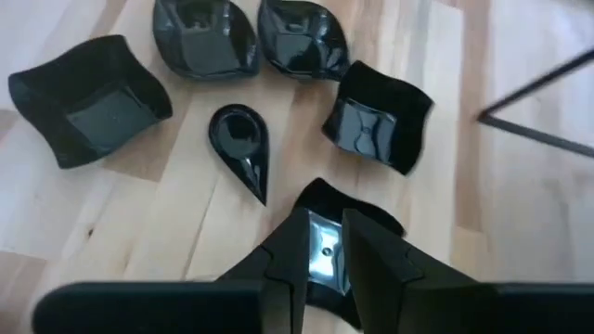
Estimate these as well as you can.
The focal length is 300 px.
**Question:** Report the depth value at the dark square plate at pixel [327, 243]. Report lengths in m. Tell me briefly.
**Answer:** Its depth is about 0.252 m.

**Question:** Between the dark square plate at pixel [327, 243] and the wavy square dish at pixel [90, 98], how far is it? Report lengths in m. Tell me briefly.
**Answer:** They're about 0.216 m apart.

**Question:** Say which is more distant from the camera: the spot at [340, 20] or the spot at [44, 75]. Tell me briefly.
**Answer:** The spot at [340, 20] is farther.

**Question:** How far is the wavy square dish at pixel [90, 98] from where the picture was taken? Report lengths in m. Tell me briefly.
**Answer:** Somewhere near 0.226 m.

